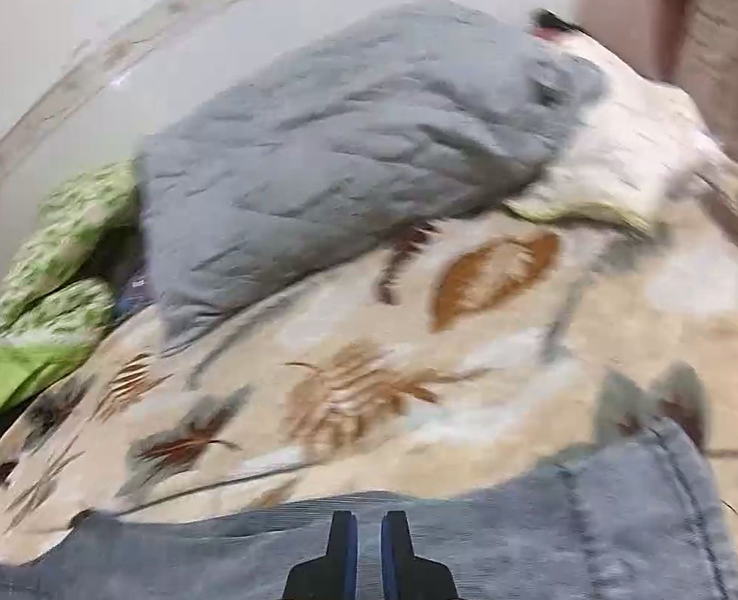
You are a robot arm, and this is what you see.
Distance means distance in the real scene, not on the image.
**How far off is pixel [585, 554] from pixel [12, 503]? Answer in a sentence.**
The vector from pixel [12, 503] to pixel [585, 554] has a length of 65.6 centimeters.

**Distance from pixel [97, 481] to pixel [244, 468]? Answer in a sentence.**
From pixel [244, 468] to pixel [97, 481] it is 20.8 centimeters.

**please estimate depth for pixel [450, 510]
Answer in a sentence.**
As far as I can tell, pixel [450, 510] is 20.1 centimeters from the camera.

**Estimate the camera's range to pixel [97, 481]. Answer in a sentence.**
Pixel [97, 481] is at a depth of 37.3 centimeters.

